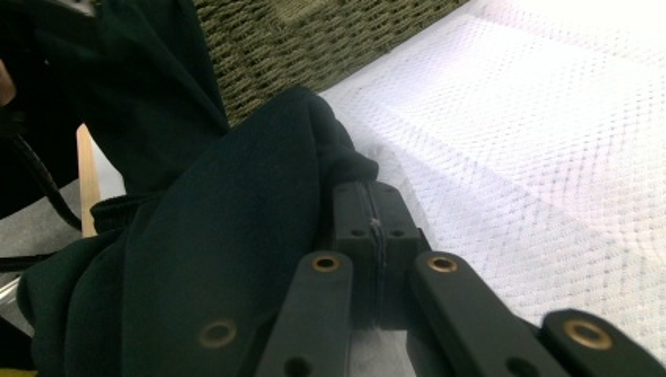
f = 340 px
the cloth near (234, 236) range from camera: 11.1 centimetres
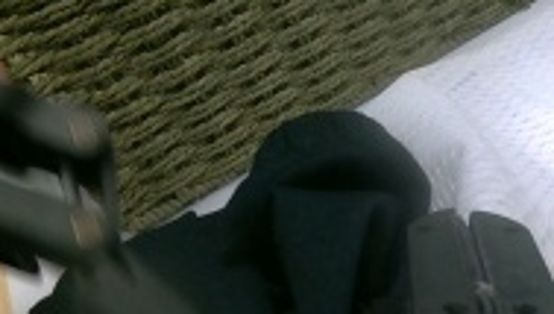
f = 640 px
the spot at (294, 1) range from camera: 29.7 centimetres
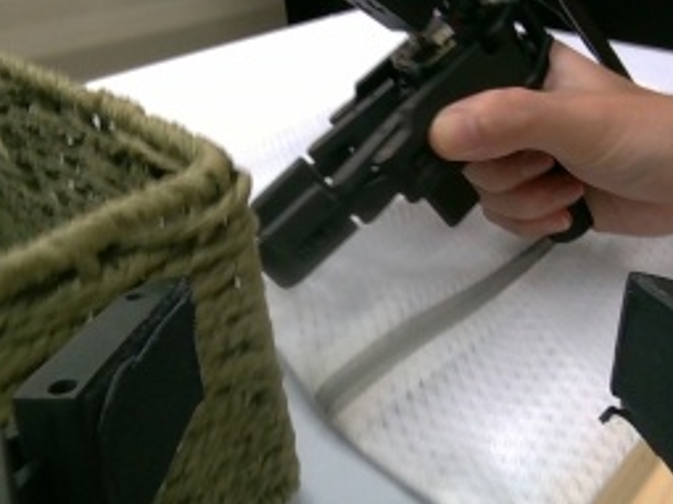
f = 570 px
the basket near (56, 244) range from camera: 9.2 centimetres
